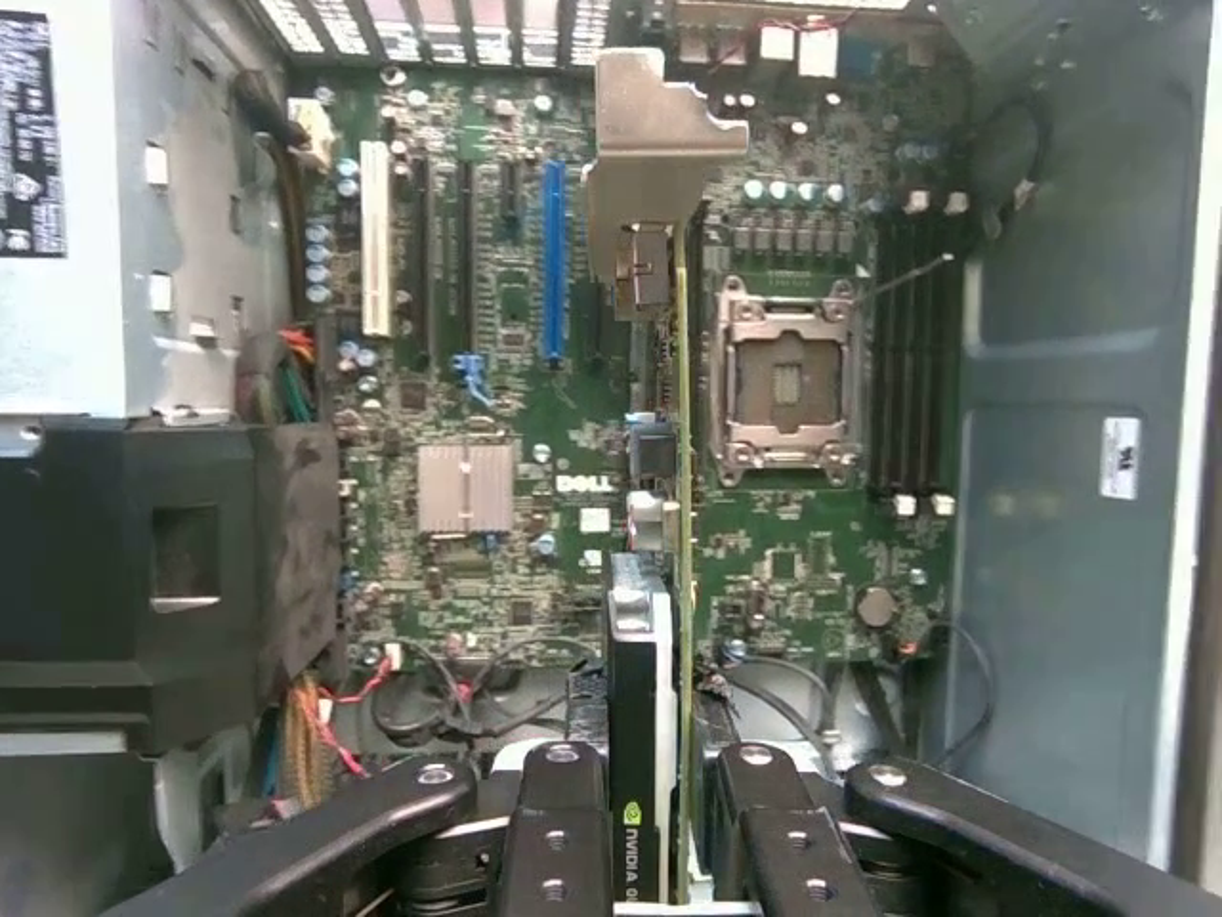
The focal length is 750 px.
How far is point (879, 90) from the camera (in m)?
0.367
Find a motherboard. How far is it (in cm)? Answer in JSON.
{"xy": [503, 415], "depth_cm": 36.4}
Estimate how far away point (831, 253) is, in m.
0.370
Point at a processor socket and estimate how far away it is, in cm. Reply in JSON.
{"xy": [783, 362], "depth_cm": 37.2}
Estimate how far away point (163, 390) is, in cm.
23.2
